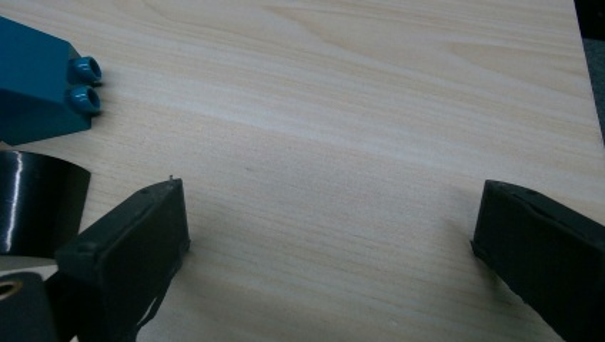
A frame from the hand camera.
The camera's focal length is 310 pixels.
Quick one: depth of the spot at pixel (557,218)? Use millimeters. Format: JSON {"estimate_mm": 63}
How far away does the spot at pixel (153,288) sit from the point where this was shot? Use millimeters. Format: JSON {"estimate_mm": 69}
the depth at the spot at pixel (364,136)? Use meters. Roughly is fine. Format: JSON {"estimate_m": 0.12}
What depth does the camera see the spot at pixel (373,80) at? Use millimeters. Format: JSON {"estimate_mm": 130}
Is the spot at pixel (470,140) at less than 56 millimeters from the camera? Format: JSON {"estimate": false}
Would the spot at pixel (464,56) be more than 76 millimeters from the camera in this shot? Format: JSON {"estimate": true}
